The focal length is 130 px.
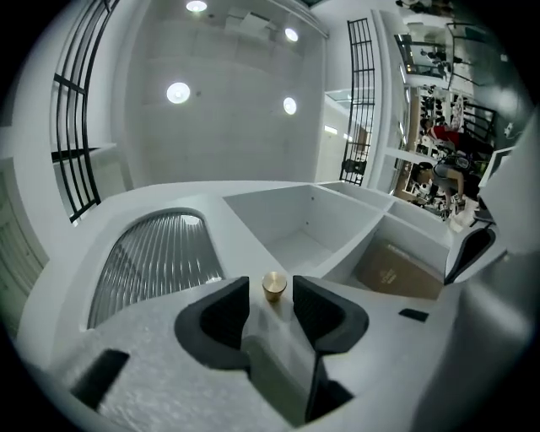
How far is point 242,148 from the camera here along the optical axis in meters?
4.37

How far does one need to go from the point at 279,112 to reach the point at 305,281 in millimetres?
5712

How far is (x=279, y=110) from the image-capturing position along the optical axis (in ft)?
13.45

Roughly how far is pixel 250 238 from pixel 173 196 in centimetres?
128.5

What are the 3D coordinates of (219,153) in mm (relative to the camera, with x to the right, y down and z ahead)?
(-1774, -2202, 4090)

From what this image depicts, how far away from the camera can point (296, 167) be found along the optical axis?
545.0cm

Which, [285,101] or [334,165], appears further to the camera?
[334,165]

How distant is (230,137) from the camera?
4006 millimetres

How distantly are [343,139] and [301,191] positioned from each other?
276.44 inches

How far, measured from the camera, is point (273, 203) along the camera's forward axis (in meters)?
0.47

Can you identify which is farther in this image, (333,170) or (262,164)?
(333,170)

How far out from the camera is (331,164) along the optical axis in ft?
18.79

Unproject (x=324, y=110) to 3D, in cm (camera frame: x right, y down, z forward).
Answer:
(226.2, -438.8, 418.8)

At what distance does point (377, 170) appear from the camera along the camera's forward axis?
3.10m

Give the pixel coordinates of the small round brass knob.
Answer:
(272, 286)

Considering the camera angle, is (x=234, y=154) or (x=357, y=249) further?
(x=234, y=154)

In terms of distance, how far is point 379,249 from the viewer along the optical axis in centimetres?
31.4

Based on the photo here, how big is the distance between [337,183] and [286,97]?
5.53m
